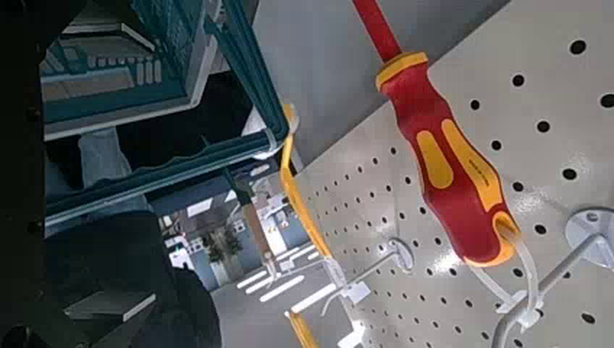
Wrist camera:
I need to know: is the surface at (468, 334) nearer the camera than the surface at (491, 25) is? No
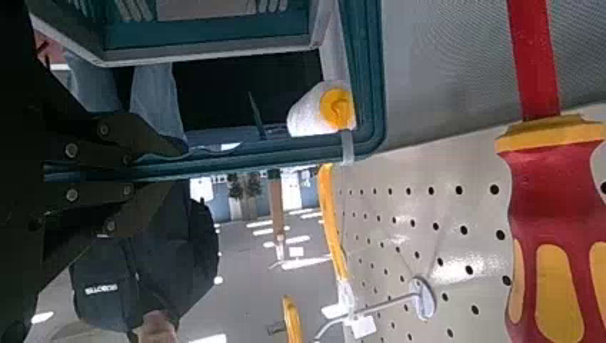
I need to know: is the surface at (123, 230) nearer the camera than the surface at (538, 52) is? No
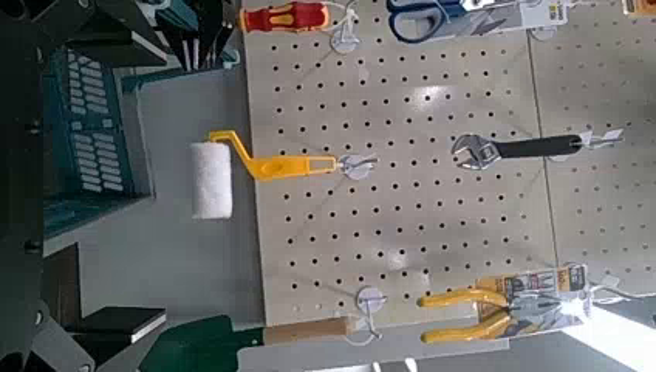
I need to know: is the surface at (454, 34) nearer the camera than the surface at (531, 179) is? Yes
